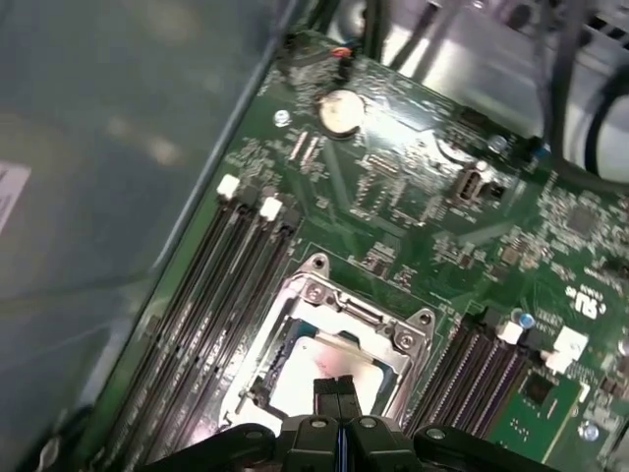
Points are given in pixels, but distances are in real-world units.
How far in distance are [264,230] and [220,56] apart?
0.073m

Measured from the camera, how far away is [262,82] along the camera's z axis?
18.2cm

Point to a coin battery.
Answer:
(339,110)

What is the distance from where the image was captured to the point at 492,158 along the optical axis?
181 millimetres

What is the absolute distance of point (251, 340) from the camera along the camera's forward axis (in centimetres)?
18.1

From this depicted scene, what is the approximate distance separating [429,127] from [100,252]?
146 mm

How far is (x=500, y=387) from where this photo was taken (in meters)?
0.176

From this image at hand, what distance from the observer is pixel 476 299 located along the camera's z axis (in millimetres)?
181

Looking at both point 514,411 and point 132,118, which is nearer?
point 132,118

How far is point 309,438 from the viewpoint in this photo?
99 millimetres

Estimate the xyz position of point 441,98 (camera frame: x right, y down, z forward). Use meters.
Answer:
(0.060, -0.066, 0.181)

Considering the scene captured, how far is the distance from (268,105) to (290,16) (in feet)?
0.133

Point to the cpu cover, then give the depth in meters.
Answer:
[344, 308], 0.177 meters

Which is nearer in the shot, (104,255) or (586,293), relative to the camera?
(104,255)

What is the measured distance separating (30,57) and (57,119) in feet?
0.051

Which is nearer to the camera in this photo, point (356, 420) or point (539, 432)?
point (356, 420)

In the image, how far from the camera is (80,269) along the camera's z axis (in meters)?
0.119

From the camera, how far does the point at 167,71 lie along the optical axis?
0.362 feet

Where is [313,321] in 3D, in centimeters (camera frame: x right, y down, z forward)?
(0.0, 3.6, 17.5)
